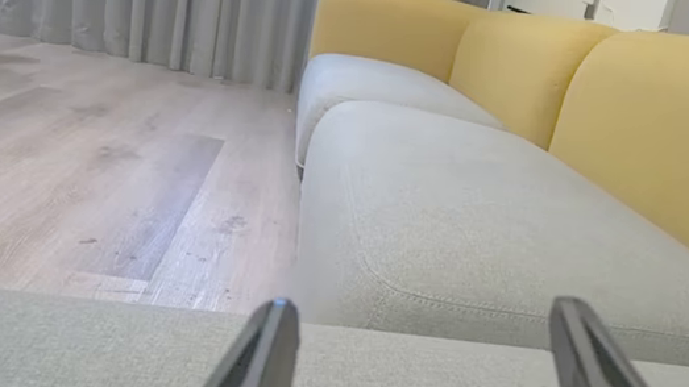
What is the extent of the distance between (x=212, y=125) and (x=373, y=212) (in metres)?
1.875

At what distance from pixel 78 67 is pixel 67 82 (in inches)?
13.79

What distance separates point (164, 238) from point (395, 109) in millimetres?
586

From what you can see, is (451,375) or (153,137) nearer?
(451,375)

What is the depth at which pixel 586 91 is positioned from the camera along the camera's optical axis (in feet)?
5.048

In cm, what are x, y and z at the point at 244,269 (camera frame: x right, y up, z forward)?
(-20.9, -16.2, 138.4)

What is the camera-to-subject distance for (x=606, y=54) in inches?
59.23

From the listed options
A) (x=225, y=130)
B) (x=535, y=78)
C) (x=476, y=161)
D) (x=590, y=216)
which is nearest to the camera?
(x=590, y=216)

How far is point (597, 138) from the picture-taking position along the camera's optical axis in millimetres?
1417

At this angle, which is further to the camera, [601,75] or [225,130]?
[225,130]

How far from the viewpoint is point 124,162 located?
1916 mm

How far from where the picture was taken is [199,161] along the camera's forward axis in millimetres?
2074

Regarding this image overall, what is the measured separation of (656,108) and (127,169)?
1374 millimetres

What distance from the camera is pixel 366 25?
111.14 inches

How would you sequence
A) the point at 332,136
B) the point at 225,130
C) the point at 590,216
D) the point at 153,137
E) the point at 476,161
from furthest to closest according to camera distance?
the point at 225,130, the point at 153,137, the point at 332,136, the point at 476,161, the point at 590,216

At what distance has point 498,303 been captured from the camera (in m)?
0.610

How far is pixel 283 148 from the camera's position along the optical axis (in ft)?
8.145

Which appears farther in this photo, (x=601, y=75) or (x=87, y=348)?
(x=601, y=75)

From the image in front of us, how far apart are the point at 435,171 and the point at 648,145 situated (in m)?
0.520

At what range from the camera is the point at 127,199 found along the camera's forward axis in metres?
1.631

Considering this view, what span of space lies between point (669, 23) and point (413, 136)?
1.078 m

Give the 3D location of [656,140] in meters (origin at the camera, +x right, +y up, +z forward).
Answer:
(0.589, 0.104, 1.176)

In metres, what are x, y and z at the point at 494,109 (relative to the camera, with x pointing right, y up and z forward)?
(0.495, 0.276, 2.123)
